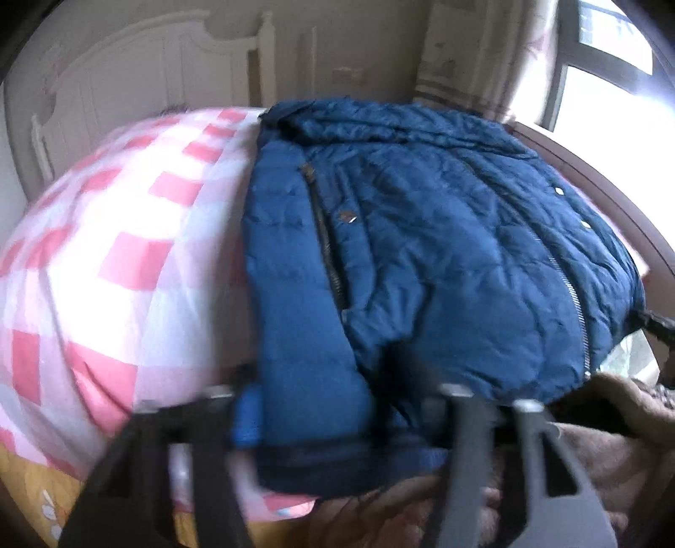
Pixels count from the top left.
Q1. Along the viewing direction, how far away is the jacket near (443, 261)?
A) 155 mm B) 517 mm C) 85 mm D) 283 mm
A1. A

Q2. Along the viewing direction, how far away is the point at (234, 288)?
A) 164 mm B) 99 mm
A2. A

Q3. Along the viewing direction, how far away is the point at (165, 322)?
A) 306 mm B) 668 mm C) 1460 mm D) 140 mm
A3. D

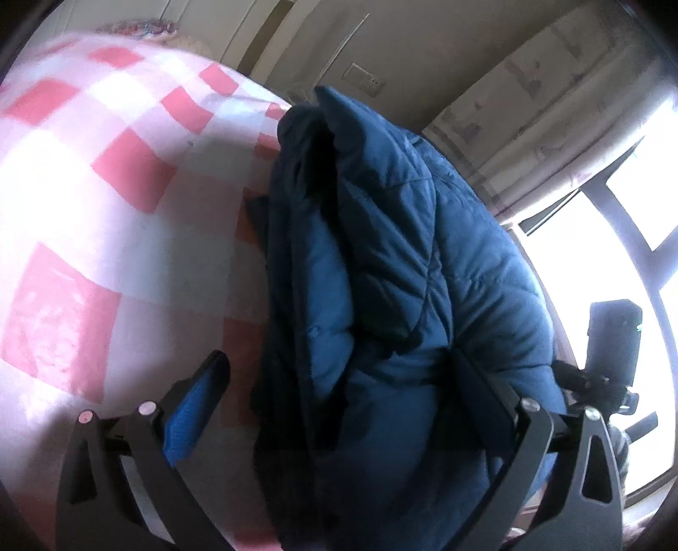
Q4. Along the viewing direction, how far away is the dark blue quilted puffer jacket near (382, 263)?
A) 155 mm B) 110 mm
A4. B

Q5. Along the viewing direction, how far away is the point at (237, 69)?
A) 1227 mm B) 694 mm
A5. B

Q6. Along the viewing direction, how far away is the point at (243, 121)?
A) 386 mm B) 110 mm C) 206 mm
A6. C

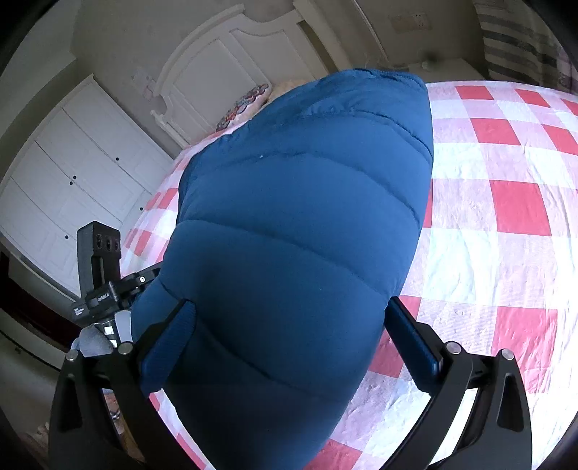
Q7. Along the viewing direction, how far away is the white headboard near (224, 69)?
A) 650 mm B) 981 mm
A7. B

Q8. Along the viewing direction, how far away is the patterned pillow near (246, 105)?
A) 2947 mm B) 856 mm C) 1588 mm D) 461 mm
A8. B

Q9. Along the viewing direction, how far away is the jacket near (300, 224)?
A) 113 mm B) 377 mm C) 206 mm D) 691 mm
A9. A

